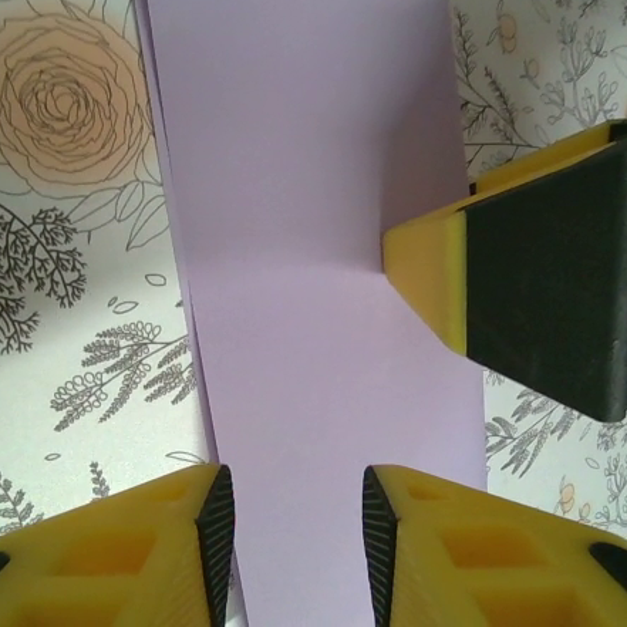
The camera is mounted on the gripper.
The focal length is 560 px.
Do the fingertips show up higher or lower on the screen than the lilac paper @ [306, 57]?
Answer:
lower
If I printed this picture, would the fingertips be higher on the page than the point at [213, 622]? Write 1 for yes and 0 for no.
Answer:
1
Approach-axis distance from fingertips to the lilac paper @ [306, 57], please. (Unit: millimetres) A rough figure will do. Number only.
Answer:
101
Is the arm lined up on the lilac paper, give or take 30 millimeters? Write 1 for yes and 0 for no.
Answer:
0
